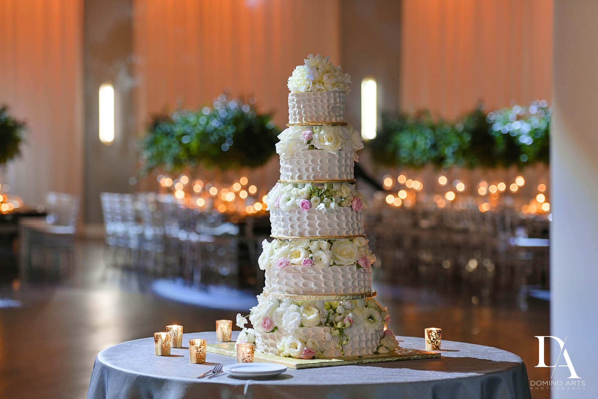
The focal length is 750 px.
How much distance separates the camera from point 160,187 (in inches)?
655

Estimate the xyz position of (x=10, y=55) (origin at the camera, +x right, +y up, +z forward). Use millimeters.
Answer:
(-6242, 3114, 16328)

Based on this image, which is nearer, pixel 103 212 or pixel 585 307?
pixel 585 307

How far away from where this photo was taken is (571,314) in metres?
3.80

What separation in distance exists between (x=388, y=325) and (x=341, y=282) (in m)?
3.85

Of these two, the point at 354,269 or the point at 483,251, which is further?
the point at 483,251

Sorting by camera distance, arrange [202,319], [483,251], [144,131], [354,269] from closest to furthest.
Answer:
[354,269], [202,319], [483,251], [144,131]

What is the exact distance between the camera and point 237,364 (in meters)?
2.84

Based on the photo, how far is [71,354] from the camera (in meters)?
5.73

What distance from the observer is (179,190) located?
13.9 m

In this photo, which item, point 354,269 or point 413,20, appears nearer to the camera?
point 354,269

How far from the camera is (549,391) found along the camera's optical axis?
4766 mm

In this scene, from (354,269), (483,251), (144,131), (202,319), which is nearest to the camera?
(354,269)

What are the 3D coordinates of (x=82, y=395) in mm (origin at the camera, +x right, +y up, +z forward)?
(-1323, -1200, 4609)

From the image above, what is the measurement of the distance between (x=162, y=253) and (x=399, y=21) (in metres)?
8.97

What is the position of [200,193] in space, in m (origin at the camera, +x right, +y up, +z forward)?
(-1.83, 0.12, 13.97)

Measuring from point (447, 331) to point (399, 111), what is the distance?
10.0m

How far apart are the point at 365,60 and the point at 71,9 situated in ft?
21.8

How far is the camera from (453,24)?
55.9 ft

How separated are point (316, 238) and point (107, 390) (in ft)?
3.39

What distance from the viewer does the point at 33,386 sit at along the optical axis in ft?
15.9

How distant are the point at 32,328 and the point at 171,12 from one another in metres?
11.9

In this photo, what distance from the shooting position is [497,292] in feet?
30.0
